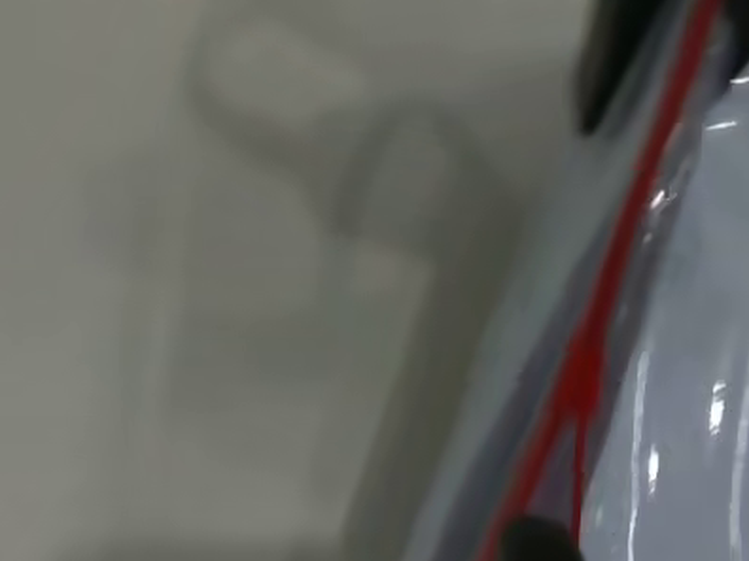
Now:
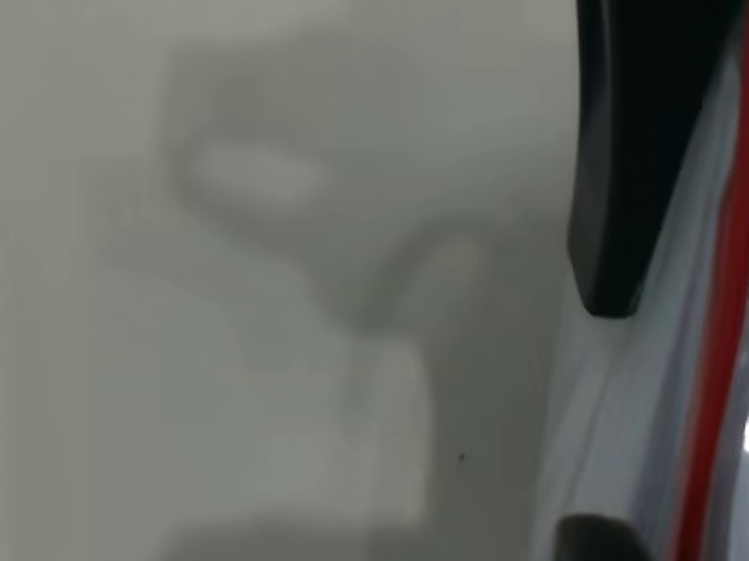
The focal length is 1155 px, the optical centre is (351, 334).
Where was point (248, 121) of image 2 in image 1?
[234, 74]
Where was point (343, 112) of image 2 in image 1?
[321, 75]
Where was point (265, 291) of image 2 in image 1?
[236, 230]
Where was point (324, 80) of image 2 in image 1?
[307, 44]
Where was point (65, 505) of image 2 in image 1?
[31, 407]
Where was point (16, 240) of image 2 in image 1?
[5, 160]
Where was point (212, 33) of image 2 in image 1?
out of view
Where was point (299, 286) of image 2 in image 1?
[267, 228]
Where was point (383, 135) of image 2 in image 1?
[356, 100]
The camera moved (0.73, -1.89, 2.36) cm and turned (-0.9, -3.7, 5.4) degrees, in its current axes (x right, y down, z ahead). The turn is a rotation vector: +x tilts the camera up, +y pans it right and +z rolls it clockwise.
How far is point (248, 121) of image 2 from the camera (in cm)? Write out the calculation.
In image 1: (234, 74)
Lens distortion: small
Without the rotation = (234, 74) rotated by (0.9, 3.7, -5.4) degrees = (284, 65)
Parallax in y = 65 - 121 = -56 px
Pixels from centre = 65 - 334 = -269 px
Depth = (focal length · move down - pixels from centre · move ahead) / parallax = (1155 · (-1.89) - (-269) · 2.36) / (-56) = (-2182.95 - (-634.84)) / (-56) = -1548.11 / (-56) = 27.6 cm
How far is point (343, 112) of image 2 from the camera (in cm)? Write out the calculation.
In image 1: (321, 75)
Lens distortion: small
Without the rotation = (321, 75) rotated by (0.9, 3.7, -5.4) degrees = (370, 56)
Parallax in y = 56 - 112 = -56 px
Pixels from centre = 56 - 334 = -278 px
Depth = (focal length · move down - pixels from centre · move ahead) / parallax = (1155 · (-1.89) - (-278) · 2.36) / (-56) = (-2182.95 - (-656.08)) / (-56) = -1526.87 / (-56) = 27.3 cm
